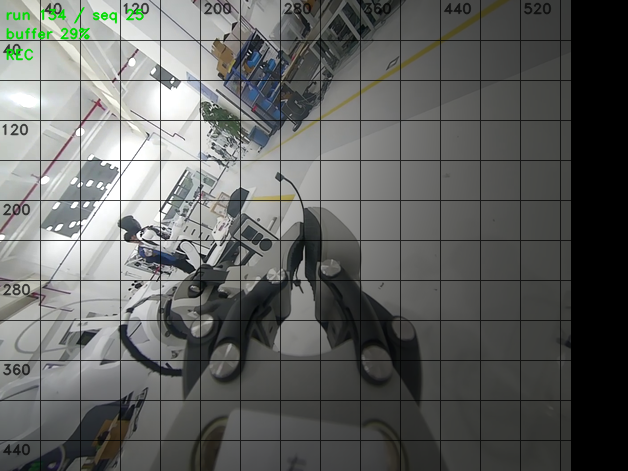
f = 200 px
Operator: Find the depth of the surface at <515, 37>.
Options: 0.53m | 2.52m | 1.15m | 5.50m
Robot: 1.15m
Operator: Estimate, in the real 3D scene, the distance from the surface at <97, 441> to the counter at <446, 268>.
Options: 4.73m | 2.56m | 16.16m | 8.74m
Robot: 4.73m
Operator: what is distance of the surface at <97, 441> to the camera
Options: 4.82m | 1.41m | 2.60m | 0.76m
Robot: 2.60m
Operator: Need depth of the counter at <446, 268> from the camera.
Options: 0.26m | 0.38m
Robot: 0.26m
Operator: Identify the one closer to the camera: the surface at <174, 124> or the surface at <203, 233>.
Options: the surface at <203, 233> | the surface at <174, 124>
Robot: the surface at <203, 233>
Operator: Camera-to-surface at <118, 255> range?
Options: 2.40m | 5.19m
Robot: 5.19m
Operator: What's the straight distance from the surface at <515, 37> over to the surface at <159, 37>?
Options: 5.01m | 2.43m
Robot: 5.01m
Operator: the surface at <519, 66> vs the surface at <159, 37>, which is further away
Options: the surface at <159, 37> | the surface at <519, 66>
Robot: the surface at <159, 37>
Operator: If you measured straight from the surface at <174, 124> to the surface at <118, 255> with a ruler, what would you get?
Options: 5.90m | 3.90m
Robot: 3.90m
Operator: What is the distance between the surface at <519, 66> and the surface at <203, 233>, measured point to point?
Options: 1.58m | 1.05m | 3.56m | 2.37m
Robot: 3.56m
